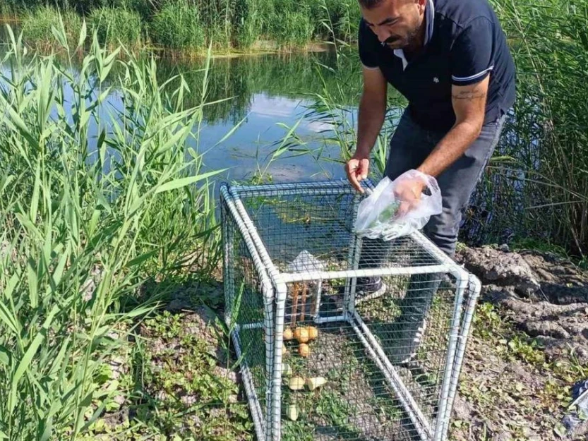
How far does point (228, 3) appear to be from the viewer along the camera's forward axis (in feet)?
37.1

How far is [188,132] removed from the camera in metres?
2.39

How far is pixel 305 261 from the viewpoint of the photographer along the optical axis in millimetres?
2143

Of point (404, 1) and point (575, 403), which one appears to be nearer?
point (404, 1)

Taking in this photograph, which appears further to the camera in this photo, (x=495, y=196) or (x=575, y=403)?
(x=495, y=196)

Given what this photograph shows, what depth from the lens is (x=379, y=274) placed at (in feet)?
5.39

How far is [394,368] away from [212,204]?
1605 millimetres

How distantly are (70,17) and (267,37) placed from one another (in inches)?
155

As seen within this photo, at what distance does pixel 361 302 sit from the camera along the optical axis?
8.51ft

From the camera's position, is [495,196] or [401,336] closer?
[401,336]

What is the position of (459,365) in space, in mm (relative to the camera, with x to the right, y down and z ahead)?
(488, 429, 1799)

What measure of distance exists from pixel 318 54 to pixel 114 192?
33.5 feet

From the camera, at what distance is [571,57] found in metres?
3.07

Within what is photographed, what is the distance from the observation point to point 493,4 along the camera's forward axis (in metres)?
3.52

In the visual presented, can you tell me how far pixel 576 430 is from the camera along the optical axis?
6.79ft

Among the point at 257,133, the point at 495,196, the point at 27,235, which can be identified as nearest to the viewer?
the point at 27,235

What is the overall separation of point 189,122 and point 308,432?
124 centimetres

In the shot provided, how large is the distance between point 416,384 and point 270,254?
841 mm

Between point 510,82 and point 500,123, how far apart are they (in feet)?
0.50

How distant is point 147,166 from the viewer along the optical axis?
79.7 inches

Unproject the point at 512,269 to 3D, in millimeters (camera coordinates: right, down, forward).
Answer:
(1051, 238, 2952)

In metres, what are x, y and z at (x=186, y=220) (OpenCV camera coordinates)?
(-0.52, 0.00, 2.85)

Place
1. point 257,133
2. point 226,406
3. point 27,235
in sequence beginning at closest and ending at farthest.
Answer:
point 27,235 < point 226,406 < point 257,133
